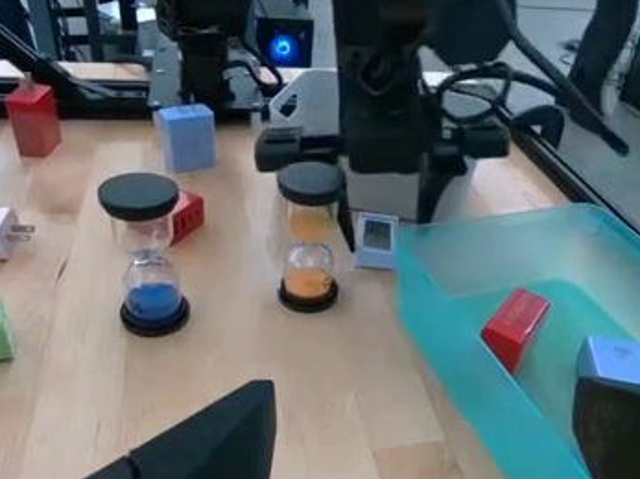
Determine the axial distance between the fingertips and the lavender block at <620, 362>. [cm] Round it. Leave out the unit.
26

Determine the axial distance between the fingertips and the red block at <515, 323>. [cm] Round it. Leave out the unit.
26

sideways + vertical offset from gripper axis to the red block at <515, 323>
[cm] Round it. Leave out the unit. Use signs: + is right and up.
8, -9

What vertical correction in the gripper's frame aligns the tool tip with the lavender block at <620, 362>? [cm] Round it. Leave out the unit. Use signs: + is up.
-12

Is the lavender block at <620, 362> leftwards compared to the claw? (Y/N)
N.

